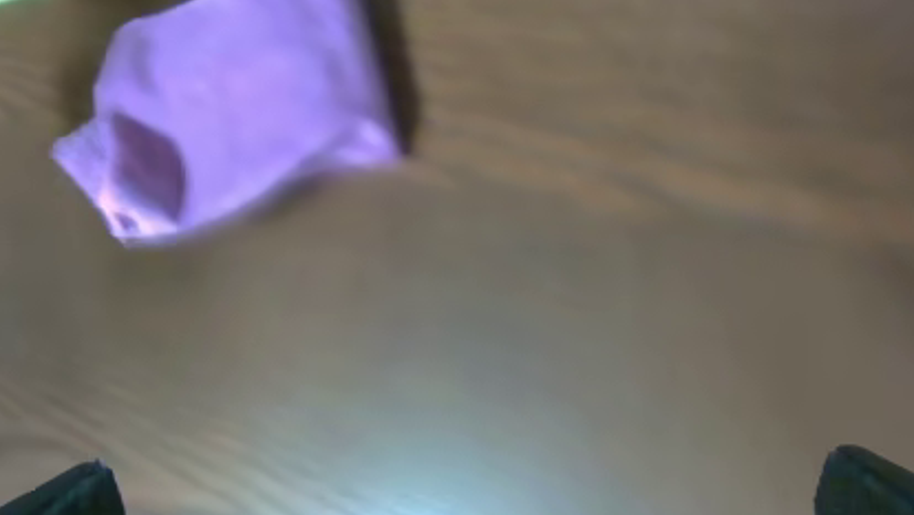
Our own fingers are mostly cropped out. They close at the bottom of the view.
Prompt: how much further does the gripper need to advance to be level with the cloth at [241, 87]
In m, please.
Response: about 0.282m

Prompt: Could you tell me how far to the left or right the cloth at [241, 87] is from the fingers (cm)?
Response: 10.6cm left

